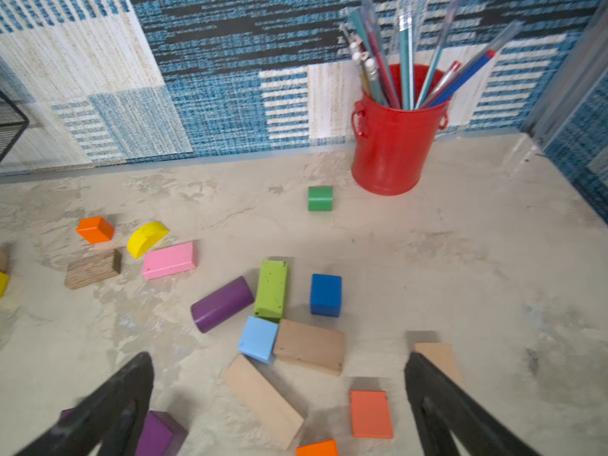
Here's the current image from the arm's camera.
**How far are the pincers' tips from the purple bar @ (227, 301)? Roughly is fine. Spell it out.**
Seventeen centimetres.

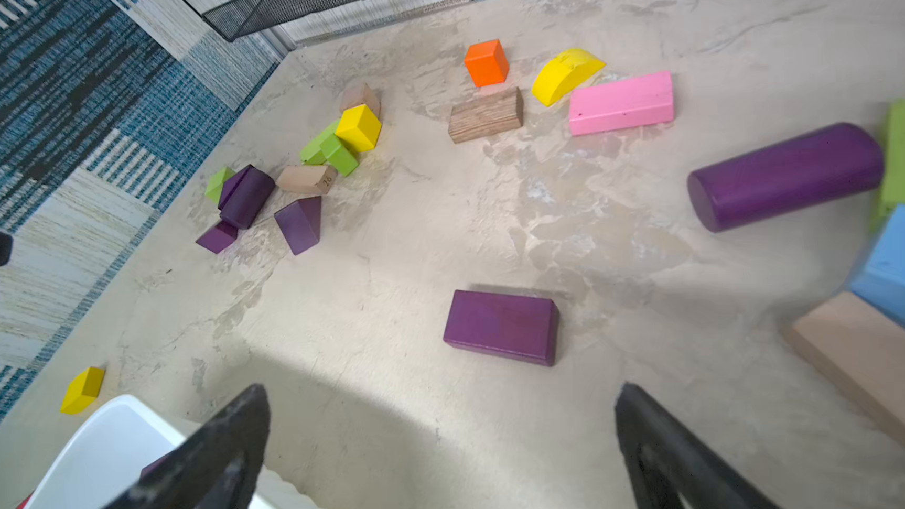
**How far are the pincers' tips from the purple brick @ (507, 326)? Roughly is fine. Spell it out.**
Ten centimetres.

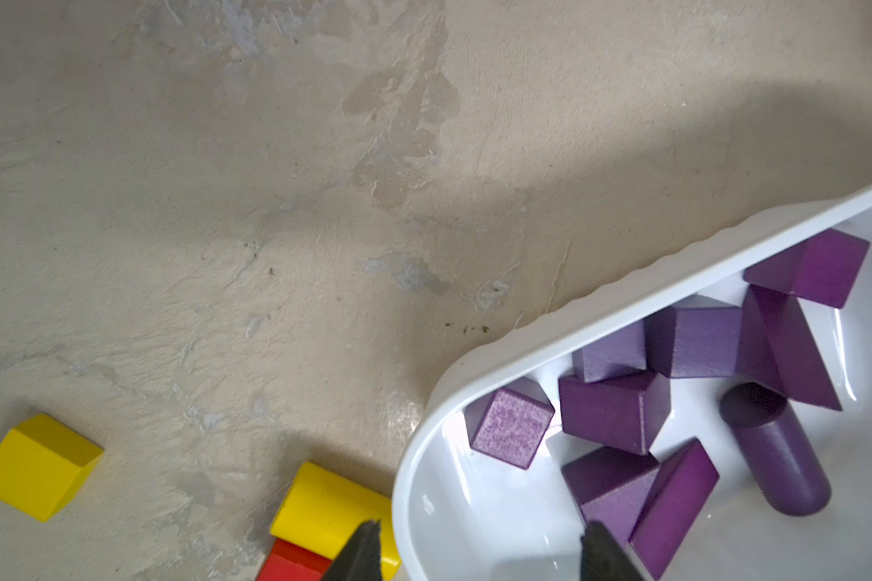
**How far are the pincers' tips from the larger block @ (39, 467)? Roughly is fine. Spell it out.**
Twenty centimetres.

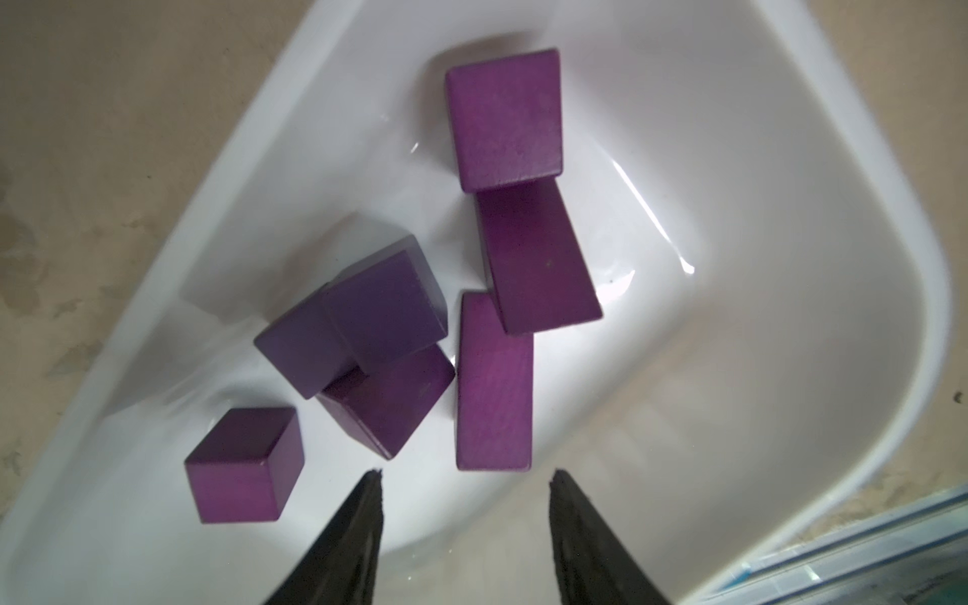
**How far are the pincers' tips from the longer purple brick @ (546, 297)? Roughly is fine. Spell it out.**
Six centimetres.

